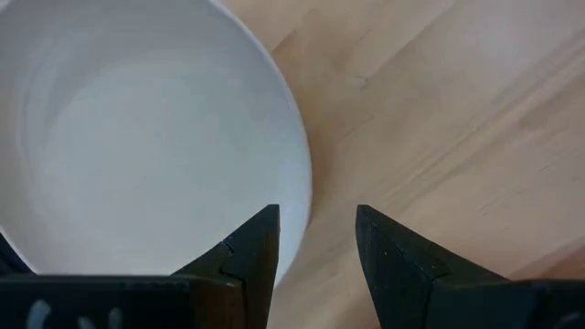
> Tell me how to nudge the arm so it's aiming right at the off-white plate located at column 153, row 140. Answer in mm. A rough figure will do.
left 97 mm, up 9 mm
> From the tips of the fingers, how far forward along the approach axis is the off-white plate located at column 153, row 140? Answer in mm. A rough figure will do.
78 mm
